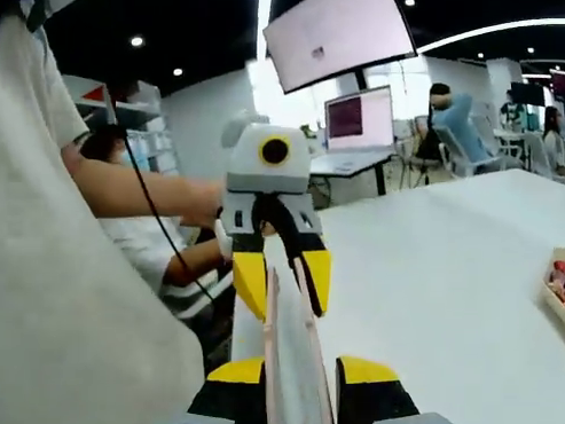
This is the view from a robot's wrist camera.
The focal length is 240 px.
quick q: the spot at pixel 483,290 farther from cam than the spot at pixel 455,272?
Nope.

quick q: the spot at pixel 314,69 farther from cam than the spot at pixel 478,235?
Yep.

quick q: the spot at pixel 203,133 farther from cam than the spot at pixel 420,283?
Yep.

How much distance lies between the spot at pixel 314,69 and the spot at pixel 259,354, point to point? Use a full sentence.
The distance from the spot at pixel 314,69 to the spot at pixel 259,354 is 90.3 centimetres.

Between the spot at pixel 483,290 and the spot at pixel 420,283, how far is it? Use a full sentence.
The real-world distance between the spot at pixel 420,283 and the spot at pixel 483,290 is approximately 10.0 centimetres.

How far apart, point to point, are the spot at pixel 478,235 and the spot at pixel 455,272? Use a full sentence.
From the spot at pixel 478,235 to the spot at pixel 455,272 it is 14.4 centimetres.

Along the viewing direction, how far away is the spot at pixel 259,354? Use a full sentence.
In camera coordinates, the spot at pixel 259,354 has a depth of 26.0 centimetres.

